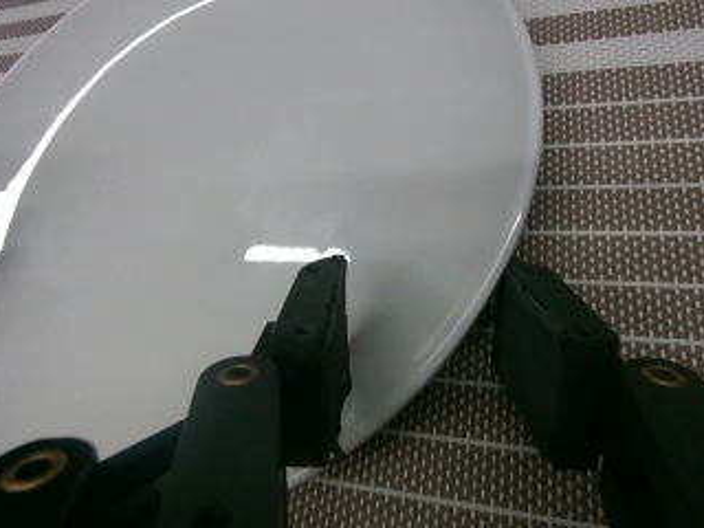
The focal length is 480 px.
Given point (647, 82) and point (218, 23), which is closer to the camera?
point (647, 82)

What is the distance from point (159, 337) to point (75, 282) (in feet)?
0.152

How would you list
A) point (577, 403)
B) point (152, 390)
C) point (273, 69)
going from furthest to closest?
1. point (273, 69)
2. point (152, 390)
3. point (577, 403)

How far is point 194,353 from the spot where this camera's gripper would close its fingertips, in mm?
56

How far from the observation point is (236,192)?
0.470 feet

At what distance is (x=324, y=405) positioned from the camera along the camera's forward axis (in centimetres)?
7.1

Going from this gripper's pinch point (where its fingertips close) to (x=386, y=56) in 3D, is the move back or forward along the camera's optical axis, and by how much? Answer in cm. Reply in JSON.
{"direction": "forward", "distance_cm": 2.2}

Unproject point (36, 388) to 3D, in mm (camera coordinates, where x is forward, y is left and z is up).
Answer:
(126, 80, -32)

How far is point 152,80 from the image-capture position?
0.181 meters

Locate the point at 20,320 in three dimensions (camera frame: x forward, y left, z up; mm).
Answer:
(146, 97, -17)

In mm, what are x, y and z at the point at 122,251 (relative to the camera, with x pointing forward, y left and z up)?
(152, 71, 4)

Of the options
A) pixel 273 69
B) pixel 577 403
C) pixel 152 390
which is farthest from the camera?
pixel 273 69

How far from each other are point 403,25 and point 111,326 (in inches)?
4.59

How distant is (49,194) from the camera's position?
17.7cm

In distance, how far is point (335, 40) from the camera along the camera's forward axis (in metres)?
0.149

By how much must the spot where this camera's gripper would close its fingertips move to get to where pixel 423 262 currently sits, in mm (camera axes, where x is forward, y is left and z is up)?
(-15, 1, 7)

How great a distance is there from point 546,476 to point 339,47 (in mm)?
129

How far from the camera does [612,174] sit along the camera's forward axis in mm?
116

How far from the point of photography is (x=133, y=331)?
131 millimetres

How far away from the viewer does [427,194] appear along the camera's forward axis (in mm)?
103

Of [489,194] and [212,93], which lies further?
[212,93]

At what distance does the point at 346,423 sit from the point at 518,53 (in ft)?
0.272

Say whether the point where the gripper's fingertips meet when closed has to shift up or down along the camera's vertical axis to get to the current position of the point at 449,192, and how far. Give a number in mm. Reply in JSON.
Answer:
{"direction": "up", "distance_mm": 21}

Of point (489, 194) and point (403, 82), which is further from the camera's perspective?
point (403, 82)

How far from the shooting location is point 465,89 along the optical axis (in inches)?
4.29

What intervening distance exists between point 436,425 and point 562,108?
9.0 centimetres

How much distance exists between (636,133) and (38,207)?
0.193m
